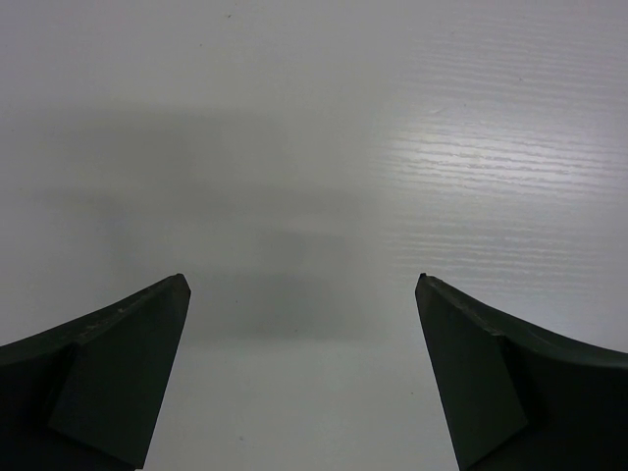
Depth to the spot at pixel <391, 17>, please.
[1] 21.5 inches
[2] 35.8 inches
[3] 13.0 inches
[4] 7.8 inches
[4]
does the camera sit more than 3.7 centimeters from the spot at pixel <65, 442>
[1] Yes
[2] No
[1]
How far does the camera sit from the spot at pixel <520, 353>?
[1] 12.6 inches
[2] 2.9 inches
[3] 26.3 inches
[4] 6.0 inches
[2]
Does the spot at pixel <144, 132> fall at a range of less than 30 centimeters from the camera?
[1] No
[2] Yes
[2]
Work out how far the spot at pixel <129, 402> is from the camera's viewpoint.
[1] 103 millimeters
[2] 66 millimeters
[1]
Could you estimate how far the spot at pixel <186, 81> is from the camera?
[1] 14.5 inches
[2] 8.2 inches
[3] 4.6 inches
[2]
